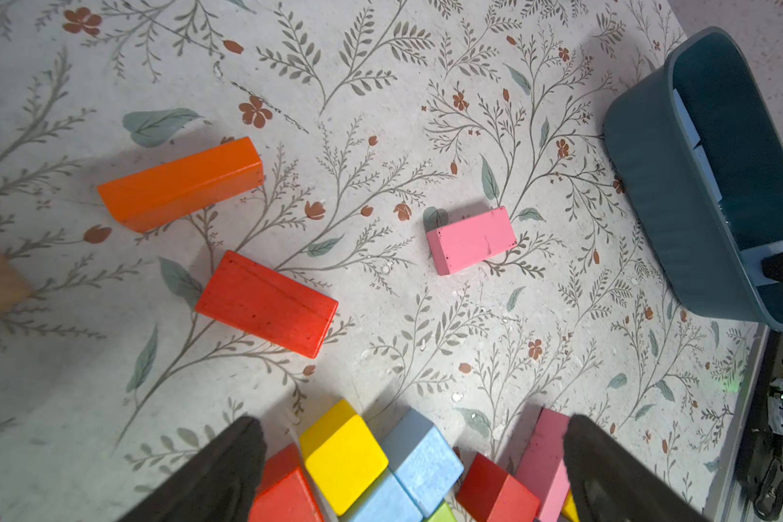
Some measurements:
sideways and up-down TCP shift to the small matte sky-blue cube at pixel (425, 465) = 0.3cm right, 8.1cm down.
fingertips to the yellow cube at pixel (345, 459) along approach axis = 3.2cm.
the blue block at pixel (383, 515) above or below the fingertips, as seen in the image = Below.
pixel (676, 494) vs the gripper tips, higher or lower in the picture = Lower.
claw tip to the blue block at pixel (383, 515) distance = 9.4cm.
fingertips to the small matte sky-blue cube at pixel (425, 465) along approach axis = 4.0cm.
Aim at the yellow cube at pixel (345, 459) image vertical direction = Down.
